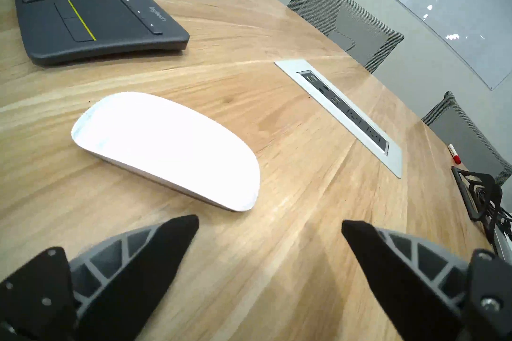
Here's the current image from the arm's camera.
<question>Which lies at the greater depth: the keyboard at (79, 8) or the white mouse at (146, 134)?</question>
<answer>the keyboard</answer>
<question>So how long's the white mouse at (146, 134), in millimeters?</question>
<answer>110 millimeters</answer>
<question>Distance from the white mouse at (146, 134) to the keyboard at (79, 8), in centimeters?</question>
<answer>15.1 centimeters</answer>
